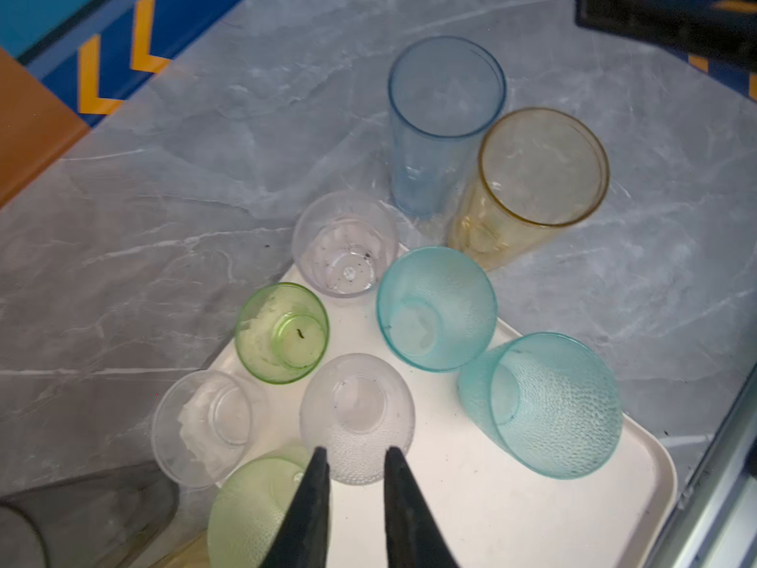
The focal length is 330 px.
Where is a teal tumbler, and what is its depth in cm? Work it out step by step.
Position in the image: (435, 307)
Edge pixels: (436, 246), (436, 371)
Span in the image = 371 - 246 = 125 px
Real span ≈ 7.8 cm
Distance = focal length × real span / span in the image = 330 × 7.8 / 125 = 20.6 cm
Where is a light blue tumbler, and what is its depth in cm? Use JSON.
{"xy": [444, 78], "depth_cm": 26.6}
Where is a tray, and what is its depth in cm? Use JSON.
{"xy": [519, 523], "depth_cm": 28.3}
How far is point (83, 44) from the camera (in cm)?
37.4
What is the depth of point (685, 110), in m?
0.378
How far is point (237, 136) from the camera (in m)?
0.396
